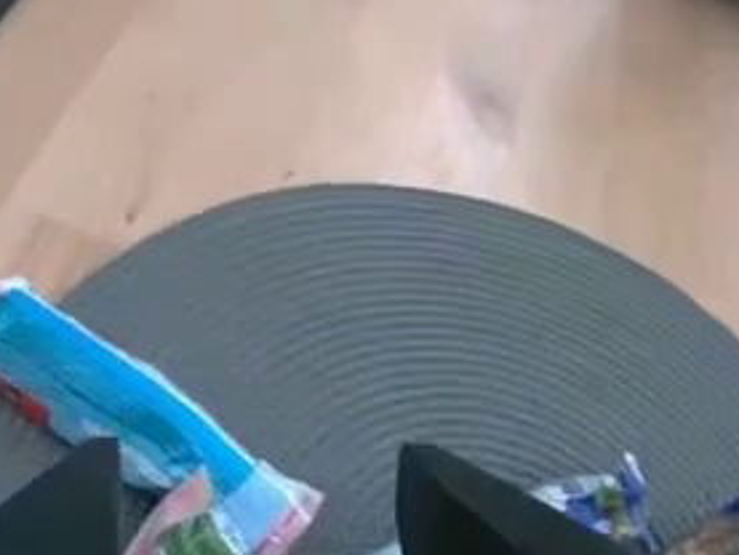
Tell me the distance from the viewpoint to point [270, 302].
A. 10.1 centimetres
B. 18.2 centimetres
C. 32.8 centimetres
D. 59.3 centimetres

C. 32.8 centimetres

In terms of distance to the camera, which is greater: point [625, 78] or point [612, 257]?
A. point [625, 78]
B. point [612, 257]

A. point [625, 78]

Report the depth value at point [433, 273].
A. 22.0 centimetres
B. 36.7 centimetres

B. 36.7 centimetres

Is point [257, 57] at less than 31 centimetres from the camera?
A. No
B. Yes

A. No

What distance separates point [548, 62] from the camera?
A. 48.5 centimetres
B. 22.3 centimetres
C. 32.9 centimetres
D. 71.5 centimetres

A. 48.5 centimetres

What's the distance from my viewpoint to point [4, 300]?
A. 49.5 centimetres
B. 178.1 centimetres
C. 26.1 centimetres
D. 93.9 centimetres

C. 26.1 centimetres

